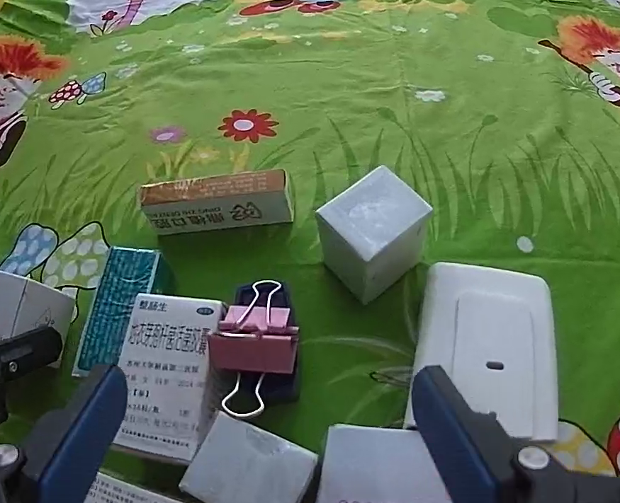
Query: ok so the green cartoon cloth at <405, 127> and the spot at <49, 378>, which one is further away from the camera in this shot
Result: The green cartoon cloth at <405, 127>
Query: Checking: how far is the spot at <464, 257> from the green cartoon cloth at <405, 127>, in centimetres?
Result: Approximately 9.6cm
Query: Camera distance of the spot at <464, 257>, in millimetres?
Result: Approximately 216mm
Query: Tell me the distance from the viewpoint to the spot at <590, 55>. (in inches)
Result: Approximately 11.8in
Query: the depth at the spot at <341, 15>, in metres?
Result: Approximately 0.350m
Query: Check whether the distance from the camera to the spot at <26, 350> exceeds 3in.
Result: Yes
